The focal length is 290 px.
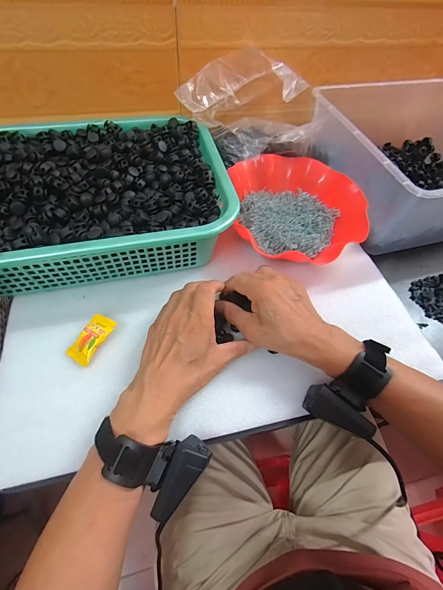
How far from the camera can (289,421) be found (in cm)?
32.7

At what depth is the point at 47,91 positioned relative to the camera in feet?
1.420

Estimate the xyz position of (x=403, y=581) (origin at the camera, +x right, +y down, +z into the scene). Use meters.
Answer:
(0.214, 0.338, 0.342)

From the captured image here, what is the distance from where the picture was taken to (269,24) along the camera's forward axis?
43.2 centimetres

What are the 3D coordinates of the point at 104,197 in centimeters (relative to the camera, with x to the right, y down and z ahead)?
(-16.1, -13.4, 39.8)

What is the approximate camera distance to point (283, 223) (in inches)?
17.68

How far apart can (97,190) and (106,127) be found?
13.0 centimetres

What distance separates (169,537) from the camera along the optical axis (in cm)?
41.1

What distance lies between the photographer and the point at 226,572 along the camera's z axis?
0.366 metres

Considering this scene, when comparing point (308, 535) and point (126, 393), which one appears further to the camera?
point (308, 535)

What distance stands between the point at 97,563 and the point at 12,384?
7.91 inches

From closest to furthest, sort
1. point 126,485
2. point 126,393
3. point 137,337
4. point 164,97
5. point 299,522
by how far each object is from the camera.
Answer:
point 126,485
point 126,393
point 137,337
point 299,522
point 164,97

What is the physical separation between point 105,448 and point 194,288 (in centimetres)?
17.6

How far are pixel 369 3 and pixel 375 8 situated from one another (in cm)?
1.5

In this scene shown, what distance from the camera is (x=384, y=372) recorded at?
28.5cm

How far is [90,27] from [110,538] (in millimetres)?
581

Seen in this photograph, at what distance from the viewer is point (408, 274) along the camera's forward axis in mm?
467

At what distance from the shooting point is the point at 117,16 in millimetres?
385

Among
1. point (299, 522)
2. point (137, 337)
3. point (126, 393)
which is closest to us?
point (126, 393)

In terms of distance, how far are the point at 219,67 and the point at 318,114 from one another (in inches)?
7.03

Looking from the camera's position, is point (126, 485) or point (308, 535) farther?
point (308, 535)

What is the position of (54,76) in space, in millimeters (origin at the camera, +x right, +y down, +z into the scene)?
(-241, -316, 419)

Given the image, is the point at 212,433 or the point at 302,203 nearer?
the point at 212,433
